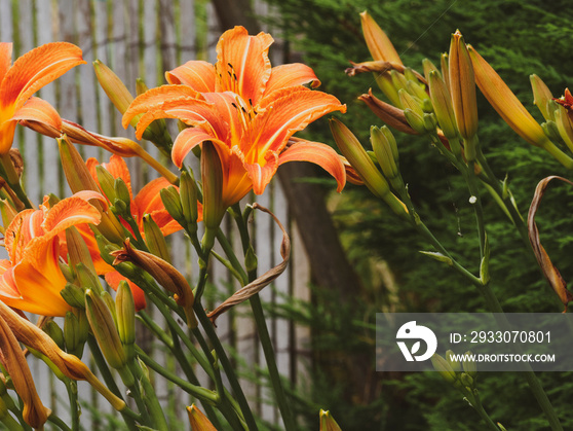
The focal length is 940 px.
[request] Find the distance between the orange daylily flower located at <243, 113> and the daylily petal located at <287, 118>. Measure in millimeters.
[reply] 29
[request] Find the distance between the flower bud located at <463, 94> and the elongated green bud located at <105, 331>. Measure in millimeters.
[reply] 237
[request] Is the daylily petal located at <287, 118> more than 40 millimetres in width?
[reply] nope
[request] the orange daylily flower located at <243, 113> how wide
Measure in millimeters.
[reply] 110
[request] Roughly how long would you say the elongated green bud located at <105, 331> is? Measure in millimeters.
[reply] 54
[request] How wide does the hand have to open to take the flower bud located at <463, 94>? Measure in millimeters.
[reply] 13
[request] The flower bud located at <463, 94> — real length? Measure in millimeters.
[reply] 72
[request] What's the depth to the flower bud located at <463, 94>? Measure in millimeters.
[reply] 525
